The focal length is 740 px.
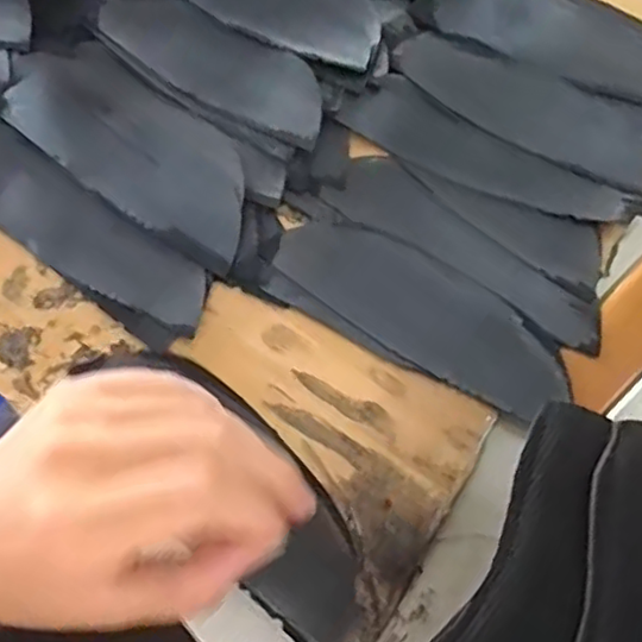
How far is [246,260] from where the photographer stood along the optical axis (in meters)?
0.313

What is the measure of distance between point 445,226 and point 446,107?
64mm

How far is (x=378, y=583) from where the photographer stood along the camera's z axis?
25.8 centimetres

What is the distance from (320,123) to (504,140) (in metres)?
0.086

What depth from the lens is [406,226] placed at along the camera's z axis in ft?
1.070

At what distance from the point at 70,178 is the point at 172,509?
18.0 centimetres

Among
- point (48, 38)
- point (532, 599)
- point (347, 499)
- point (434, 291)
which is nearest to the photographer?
point (532, 599)

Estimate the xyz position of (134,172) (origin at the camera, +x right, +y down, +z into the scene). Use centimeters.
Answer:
(-8.1, -6.5, 32.3)

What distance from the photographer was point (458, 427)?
0.282 metres

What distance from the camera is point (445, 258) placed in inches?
12.59

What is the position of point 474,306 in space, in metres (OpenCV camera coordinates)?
(0.065, -0.006, 0.308)

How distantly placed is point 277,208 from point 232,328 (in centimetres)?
6.0

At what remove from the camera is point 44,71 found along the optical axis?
0.352 metres

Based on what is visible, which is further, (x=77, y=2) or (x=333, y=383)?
(x=77, y=2)

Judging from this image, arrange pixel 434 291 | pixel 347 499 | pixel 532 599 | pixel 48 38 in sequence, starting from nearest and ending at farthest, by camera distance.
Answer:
1. pixel 532 599
2. pixel 347 499
3. pixel 434 291
4. pixel 48 38

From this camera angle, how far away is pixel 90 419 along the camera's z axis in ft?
0.716

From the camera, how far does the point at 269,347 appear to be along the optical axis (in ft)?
0.981

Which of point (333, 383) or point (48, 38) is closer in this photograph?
point (333, 383)

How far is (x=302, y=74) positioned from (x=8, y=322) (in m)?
0.175

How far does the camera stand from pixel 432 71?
0.357m

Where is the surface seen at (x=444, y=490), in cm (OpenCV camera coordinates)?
(4.6, 6.3, 27.1)

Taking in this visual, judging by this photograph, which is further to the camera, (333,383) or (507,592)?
(333,383)
